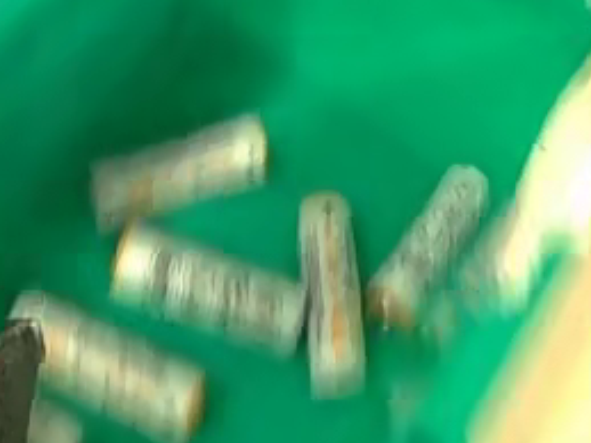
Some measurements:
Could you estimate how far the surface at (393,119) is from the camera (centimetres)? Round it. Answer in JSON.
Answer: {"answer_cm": 26}
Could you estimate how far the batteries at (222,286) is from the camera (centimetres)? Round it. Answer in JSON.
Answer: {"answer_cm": 22}
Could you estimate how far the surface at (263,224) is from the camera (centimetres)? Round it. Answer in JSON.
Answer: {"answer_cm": 24}
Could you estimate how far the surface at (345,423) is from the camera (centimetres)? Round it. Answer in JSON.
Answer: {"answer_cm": 22}
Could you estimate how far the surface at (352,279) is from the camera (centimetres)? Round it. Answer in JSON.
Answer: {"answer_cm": 23}
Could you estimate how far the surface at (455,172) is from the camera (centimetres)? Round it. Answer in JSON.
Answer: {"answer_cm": 26}
